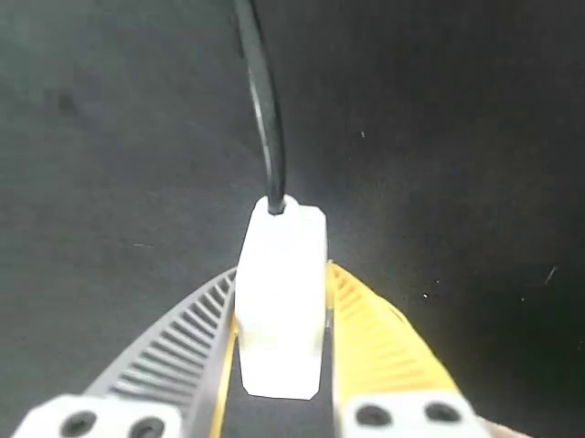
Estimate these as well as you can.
From the lens, point (557, 28) is about 0.148 m away.
As far as I can tell, point (73, 265) is 0.192 m from the camera.
The estimated depth of point (435, 277) from the camera is 0.177 m.
The real-world distance between point (435, 277) and point (388, 54) is approximately 0.093 m.
Measured in 3D, the distance from point (323, 211) to point (73, 265) is 0.117 m.
Point (323, 211) lies at roughly 0.174 m from the camera.
Along the camera's viewing axis, point (420, 20) is 0.152 m out.
